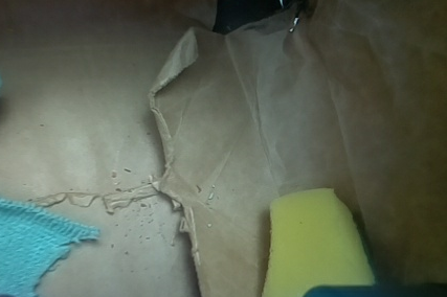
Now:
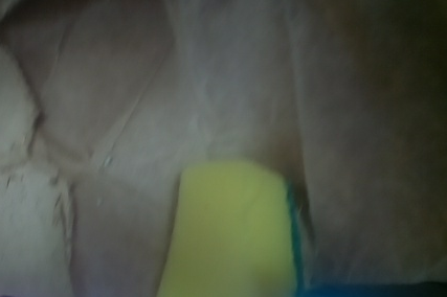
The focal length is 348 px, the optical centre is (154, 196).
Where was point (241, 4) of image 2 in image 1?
[300, 90]
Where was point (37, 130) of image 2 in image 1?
[163, 170]
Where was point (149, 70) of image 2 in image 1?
[236, 133]
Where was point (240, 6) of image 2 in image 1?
[299, 92]
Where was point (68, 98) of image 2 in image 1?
[185, 149]
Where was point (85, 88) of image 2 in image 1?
[196, 142]
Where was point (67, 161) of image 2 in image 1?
[183, 194]
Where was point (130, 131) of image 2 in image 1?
[225, 174]
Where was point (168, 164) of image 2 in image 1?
[252, 200]
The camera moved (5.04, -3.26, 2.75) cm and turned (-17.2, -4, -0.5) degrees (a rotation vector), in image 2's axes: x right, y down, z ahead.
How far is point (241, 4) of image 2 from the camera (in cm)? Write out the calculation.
In image 1: (300, 90)
Lens distortion: too large to triangulate
Depth ≈ 10.1 cm
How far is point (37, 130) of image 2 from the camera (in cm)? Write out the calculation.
In image 1: (163, 170)
Lens distortion: small
Without the rotation = (163, 170) rotated by (17.2, 4, 0.5) degrees = (190, 59)
Parallax in x = 190 − 37 = 153 px
Pixels from centre = 190 − 154 = 36 px
Depth = (focal length × move right − pixels from centre × move ahead) ÷ parallax = (348 × 5.04 − 36 × 2.75) ÷ 153 = (1753.92 − 99) ÷ 153 = 1654.92 ÷ 153 = 10.8 cm
